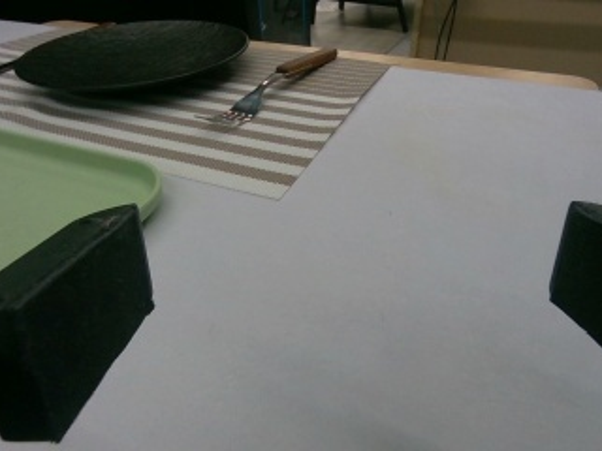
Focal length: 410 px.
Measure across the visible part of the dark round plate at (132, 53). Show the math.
True size ≈ 20.5 cm
Edges: (14, 70), (249, 42)
Size in pixels = √((249 − 14)² + (70 − 42)²) = 237 px
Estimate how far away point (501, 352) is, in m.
0.156
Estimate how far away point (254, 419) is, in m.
0.137
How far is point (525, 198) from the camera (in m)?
0.230
